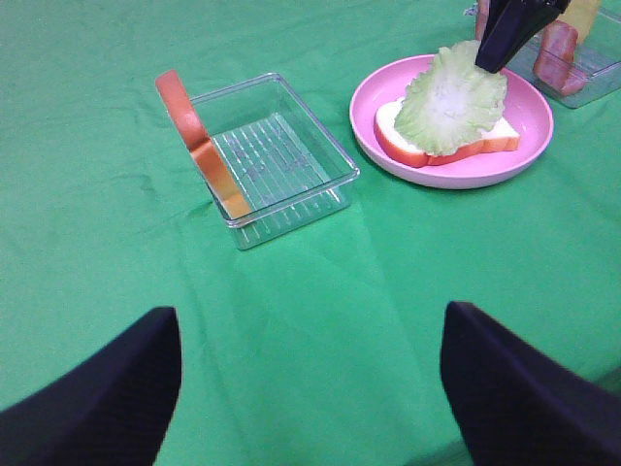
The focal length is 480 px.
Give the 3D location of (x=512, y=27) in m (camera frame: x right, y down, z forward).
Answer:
(0.174, -0.157, 0.412)

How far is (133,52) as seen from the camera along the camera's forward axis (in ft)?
2.266

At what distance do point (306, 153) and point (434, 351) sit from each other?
0.820 ft

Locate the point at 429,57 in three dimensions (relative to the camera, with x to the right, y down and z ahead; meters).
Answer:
(0.145, -0.185, 0.577)

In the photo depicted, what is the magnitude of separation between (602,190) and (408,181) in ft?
0.613

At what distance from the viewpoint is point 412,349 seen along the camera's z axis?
1.226ft

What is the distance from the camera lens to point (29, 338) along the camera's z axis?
0.398 meters

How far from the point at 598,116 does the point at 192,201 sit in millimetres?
458

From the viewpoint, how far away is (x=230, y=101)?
21.43 inches

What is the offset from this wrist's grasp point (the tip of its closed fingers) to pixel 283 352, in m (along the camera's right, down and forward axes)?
(-0.019, 0.079, 0.256)

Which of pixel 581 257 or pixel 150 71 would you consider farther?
pixel 150 71

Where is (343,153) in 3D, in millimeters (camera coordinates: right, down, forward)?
(33, -55, 452)

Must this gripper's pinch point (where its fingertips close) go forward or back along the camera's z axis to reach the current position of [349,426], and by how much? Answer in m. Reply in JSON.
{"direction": "forward", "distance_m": 0.218}

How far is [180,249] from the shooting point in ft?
1.475

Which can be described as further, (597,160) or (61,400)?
(597,160)

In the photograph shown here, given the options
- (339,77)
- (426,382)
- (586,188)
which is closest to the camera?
(426,382)

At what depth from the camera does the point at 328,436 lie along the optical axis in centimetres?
33.6

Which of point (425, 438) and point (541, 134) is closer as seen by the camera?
point (425, 438)

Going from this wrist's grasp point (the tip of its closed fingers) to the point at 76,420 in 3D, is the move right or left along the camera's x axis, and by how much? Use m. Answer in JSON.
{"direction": "left", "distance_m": 0.034}

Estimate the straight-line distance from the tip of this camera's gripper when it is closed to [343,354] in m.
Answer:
0.266

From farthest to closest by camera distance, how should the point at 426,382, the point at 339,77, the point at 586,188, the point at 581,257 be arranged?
1. the point at 339,77
2. the point at 586,188
3. the point at 581,257
4. the point at 426,382

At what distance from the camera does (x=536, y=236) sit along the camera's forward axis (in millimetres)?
440

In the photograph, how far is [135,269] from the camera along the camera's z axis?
43.8cm

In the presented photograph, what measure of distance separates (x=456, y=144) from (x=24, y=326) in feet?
1.405

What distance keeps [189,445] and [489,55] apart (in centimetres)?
40.4

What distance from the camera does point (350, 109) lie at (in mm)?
527

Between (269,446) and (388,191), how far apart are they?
26.0cm
